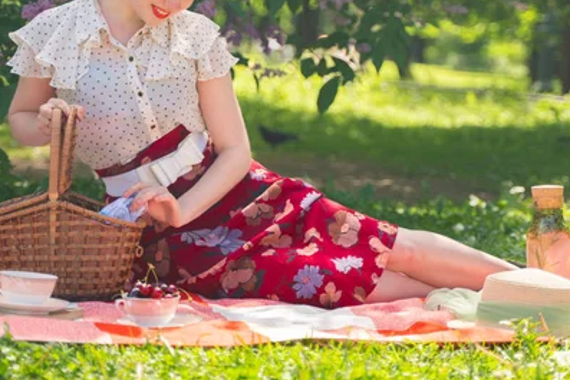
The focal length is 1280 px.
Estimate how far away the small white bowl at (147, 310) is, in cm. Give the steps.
Endpoints: (117, 308), (178, 307)
True size ≈ 16.1 cm
Apparent size = sqrt((178 - 117)^2 + (308 - 307)^2) = 61 px
Depth = focal length * true size / apparent size = 1280 * 16.1 / 61 = 337.8 cm
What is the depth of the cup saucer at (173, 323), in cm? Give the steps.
Endpoints: (119, 323), (202, 316)
True size ≈ 22.4 cm
Apparent size = sqrt((202 - 119)^2 + (323 - 316)^2) = 83 px
Depth = focal length * true size / apparent size = 1280 * 22.4 / 83 = 345.4 cm
